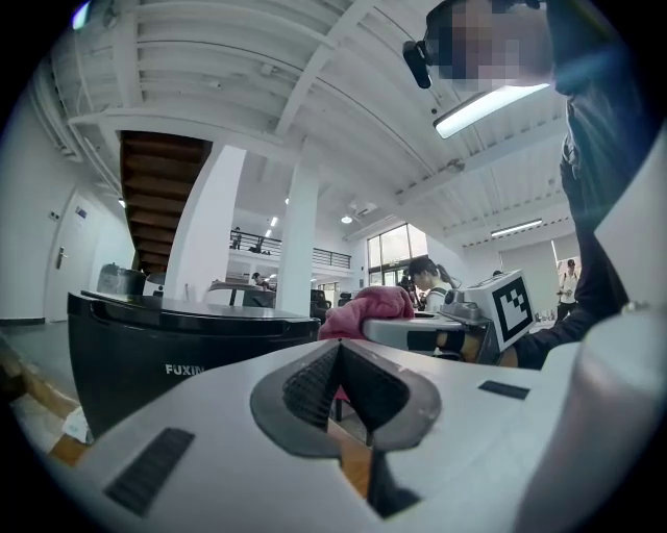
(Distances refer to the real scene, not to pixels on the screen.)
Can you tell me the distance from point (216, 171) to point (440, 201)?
3259mm

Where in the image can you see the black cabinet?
[166, 360]

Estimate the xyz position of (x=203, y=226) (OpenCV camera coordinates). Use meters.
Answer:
(-1.359, -0.367, 1.303)

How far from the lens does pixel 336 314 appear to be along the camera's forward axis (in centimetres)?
16.0

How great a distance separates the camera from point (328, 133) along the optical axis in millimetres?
1412

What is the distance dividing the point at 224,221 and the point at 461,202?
427.8 centimetres

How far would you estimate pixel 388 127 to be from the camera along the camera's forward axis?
1.290 meters

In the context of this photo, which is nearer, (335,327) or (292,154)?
(335,327)

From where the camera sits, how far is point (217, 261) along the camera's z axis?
247.3 cm

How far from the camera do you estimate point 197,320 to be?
165 millimetres

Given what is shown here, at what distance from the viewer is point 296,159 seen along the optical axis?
4.850ft

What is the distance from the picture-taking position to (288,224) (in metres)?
1.258

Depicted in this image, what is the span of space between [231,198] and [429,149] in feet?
10.853

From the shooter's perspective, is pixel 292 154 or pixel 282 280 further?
pixel 292 154

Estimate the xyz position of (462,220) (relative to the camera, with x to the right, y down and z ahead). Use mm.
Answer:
(2752, -932, 2874)

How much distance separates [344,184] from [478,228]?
3.139 metres

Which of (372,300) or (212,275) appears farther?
(212,275)

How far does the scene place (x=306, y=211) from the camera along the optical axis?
131.1cm
